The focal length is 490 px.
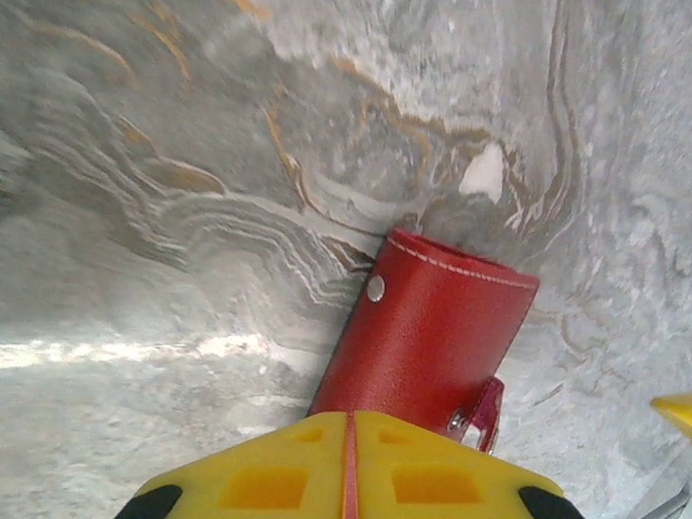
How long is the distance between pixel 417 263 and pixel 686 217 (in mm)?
220

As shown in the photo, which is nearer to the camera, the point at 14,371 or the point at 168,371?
the point at 14,371

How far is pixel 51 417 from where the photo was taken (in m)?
0.103

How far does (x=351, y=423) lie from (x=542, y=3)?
5.06 inches

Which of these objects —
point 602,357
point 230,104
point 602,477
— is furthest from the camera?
point 602,477

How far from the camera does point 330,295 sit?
0.446 ft

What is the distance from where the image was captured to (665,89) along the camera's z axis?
0.199 meters

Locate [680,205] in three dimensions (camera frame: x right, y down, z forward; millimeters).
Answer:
(175, -28, 255)

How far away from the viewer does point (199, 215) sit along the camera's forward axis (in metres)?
0.105

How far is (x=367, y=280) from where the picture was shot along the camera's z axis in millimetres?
137

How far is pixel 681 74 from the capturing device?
201 millimetres

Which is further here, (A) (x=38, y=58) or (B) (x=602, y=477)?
(B) (x=602, y=477)

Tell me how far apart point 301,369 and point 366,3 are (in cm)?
9.6

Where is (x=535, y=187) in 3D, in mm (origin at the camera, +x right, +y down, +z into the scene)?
(67, -25, 173)

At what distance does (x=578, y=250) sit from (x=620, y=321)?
8.7 centimetres

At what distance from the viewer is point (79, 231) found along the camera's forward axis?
0.302ft

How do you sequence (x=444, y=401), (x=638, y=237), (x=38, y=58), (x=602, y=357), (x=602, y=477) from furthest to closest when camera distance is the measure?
(x=602, y=477)
(x=602, y=357)
(x=638, y=237)
(x=444, y=401)
(x=38, y=58)

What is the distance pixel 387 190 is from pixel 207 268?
0.052 meters

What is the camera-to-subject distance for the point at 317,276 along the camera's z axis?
13.1 centimetres

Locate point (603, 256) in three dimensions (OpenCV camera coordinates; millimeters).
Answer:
(119, -1, 225)

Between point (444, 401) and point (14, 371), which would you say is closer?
point (14, 371)

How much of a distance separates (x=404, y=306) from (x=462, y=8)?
7.8 centimetres

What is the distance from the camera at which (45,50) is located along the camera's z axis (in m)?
0.078
